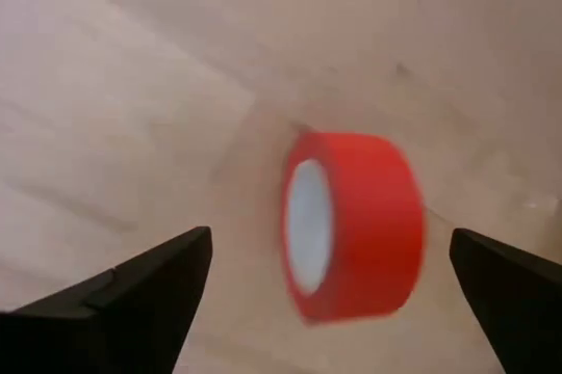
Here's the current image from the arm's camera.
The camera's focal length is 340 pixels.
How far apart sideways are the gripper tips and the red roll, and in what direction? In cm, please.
It comes to 0.2 centimeters right.
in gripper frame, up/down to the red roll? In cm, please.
A correction of 2.2 centimeters up.
